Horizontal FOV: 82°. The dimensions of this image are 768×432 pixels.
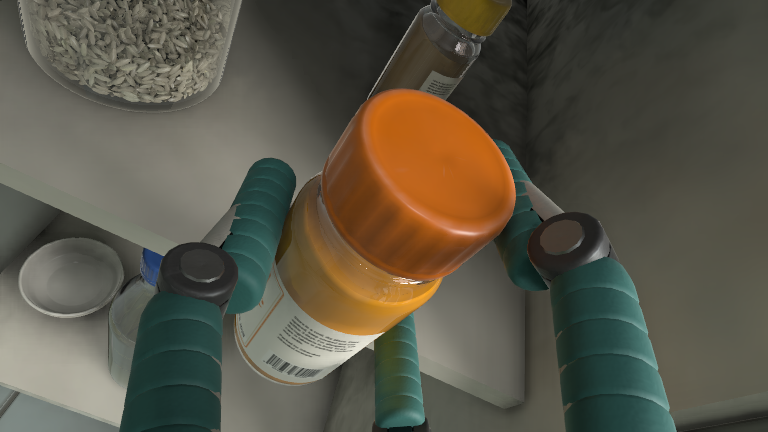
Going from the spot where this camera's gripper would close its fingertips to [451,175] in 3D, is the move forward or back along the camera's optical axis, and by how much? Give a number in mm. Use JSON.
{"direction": "back", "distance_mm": 44}

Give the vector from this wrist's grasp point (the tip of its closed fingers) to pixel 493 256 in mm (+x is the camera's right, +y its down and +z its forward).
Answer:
(69, 19, 148)

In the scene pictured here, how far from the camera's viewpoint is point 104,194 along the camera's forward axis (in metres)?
0.185

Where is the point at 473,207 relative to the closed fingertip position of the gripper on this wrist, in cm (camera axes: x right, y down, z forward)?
(1.7, -0.8, -4.6)

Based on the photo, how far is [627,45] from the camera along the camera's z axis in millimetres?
303

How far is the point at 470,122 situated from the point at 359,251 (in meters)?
0.039

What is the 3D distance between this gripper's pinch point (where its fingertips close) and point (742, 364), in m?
0.127

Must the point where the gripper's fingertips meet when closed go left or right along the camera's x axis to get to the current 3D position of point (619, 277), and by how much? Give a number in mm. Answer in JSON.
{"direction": "right", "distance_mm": 38}

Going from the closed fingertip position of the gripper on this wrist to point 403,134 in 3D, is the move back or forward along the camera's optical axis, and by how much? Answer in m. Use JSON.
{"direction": "back", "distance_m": 0.043}

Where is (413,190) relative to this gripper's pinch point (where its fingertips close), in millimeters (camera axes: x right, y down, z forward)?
(5, -11, -51)

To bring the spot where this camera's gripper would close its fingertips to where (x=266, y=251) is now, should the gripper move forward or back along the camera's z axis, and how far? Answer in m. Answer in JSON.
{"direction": "back", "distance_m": 0.034}

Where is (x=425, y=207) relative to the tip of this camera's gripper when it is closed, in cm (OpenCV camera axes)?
(0.7, -0.8, -5.2)

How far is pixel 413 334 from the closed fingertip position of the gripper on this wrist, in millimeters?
35

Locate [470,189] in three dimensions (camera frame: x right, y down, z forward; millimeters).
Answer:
(17, -5, 87)

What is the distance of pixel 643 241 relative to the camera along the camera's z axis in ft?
0.683

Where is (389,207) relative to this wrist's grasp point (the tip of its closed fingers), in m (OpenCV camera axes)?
(0.000, -0.008, -0.052)

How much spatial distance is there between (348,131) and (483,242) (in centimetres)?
3.4

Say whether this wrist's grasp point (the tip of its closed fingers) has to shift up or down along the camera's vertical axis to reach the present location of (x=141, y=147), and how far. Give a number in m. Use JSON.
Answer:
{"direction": "up", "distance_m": 0.038}

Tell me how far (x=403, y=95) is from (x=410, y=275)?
1.49 inches

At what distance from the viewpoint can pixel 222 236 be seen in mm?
94
